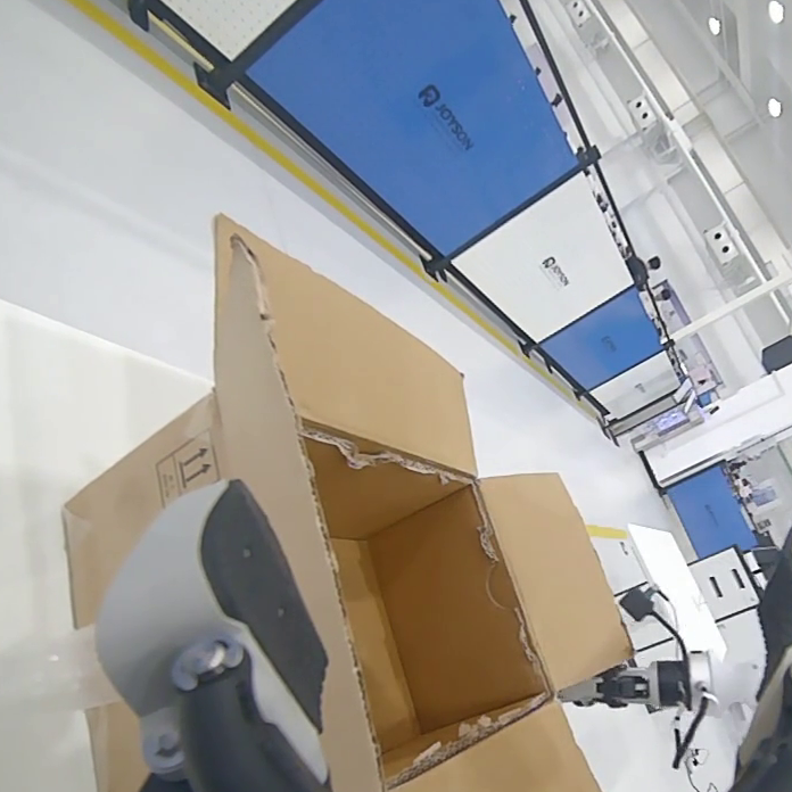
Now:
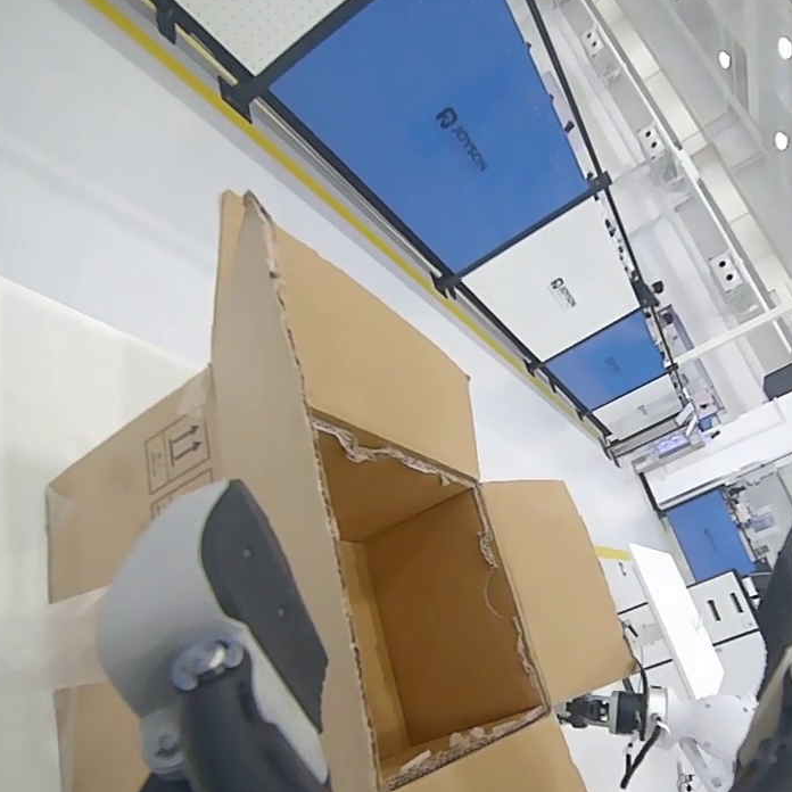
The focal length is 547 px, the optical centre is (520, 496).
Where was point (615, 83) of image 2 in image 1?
[603, 53]
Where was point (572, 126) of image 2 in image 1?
[560, 100]
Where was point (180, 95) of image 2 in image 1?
[155, 83]
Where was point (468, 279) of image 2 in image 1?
[458, 261]
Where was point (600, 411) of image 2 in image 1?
[597, 390]
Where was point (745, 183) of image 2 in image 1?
[739, 152]
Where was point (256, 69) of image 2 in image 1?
[232, 54]
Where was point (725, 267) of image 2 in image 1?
[720, 240]
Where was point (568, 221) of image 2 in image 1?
[558, 197]
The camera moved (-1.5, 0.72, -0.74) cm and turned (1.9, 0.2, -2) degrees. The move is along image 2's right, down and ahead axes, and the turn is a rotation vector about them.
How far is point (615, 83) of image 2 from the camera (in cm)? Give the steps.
In image 1: (603, 53)
Lens distortion: too large to triangulate
Estimated depth ≈ 573.9 cm
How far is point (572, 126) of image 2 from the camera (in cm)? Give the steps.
In image 1: (560, 100)
Lens distortion: too large to triangulate
Estimated depth ≈ 237.9 cm
